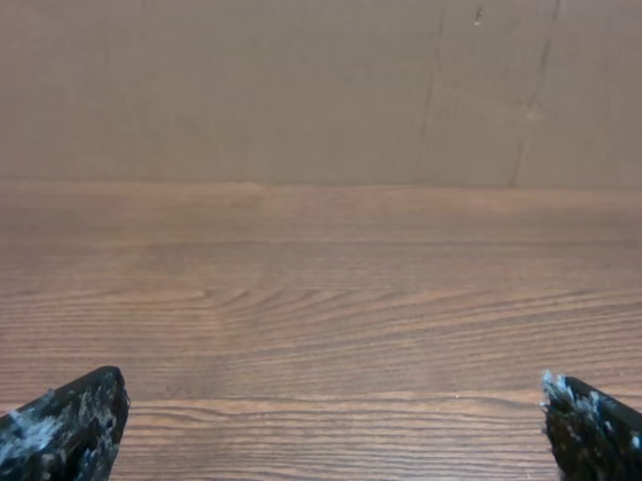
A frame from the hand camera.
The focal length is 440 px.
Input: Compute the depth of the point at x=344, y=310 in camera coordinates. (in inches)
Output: About 14.9 in from the camera.
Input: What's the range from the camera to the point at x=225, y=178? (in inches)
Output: Close to 24.3 in.
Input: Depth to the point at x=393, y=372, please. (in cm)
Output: 31.9 cm or so.
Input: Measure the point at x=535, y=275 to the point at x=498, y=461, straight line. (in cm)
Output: Just about 22.6 cm.
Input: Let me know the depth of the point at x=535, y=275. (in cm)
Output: Estimated at 42.8 cm.
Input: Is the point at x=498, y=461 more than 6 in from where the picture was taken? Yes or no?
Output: Yes.
